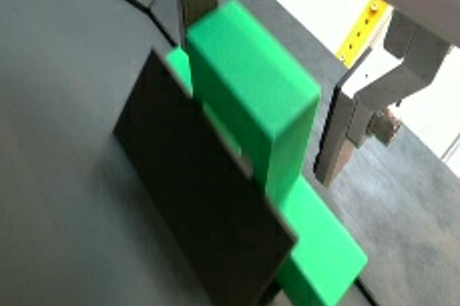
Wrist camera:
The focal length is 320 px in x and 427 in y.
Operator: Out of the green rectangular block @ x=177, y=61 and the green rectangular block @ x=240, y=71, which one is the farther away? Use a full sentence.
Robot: As for the green rectangular block @ x=177, y=61 and the green rectangular block @ x=240, y=71, the farther away is the green rectangular block @ x=177, y=61.
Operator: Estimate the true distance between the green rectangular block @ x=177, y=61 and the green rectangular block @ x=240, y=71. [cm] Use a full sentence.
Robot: A straight line from the green rectangular block @ x=177, y=61 to the green rectangular block @ x=240, y=71 would be 9.0 centimetres long.
